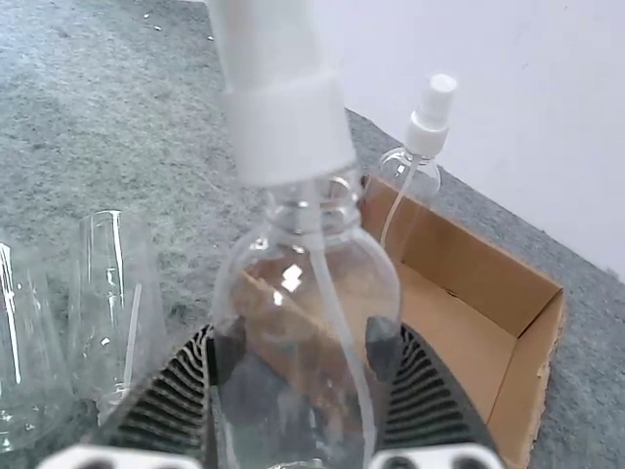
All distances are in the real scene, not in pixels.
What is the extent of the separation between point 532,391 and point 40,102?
44.1 centimetres

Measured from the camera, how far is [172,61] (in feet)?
1.779

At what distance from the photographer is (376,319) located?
0.102 metres

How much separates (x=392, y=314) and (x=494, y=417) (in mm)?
193

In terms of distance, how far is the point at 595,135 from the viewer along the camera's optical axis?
406 mm

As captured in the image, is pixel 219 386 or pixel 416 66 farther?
pixel 416 66

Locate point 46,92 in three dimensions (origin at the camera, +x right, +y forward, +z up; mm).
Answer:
(-253, 405, 131)

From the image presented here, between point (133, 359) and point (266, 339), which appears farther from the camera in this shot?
point (133, 359)

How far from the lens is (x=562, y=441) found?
0.269 meters

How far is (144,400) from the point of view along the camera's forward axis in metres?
0.093

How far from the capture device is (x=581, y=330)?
35.6 cm

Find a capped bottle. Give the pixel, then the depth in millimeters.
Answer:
(304, 283), 95 millimeters

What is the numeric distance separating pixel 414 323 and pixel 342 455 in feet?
0.690

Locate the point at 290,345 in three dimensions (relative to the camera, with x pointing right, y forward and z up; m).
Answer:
(-0.007, 0.098, -0.025)

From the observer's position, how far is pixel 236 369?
0.107m

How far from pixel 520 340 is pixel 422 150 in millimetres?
161

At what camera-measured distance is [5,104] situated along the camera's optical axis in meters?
0.374

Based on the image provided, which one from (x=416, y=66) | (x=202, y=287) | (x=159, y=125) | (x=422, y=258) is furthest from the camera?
(x=416, y=66)
